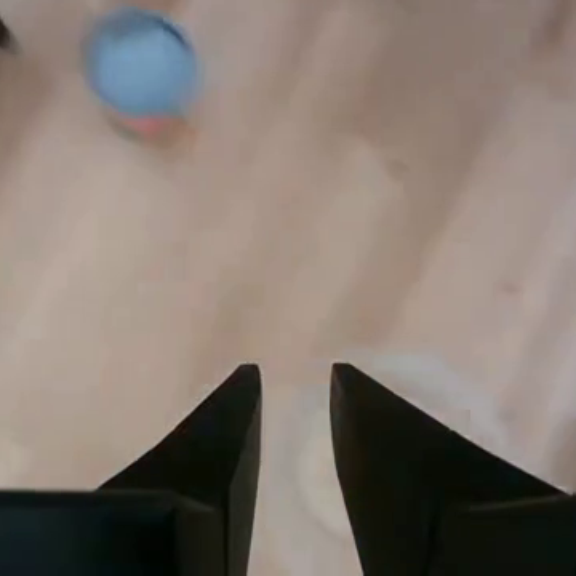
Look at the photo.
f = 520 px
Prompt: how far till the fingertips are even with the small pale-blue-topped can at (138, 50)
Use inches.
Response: Approximately 9 in.

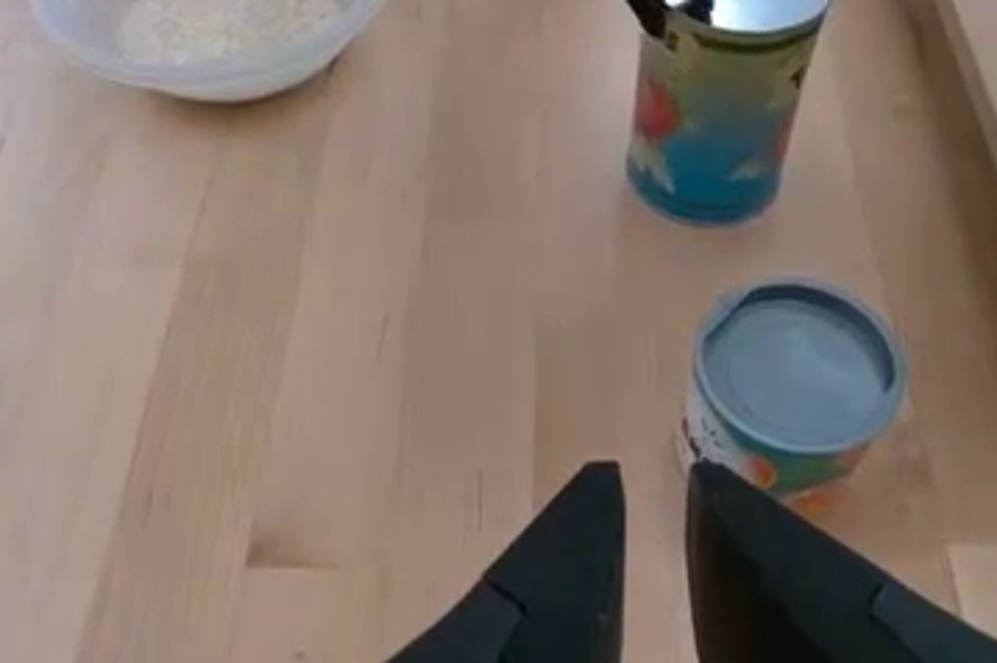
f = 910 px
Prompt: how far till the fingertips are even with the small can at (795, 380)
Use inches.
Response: Approximately 7 in.

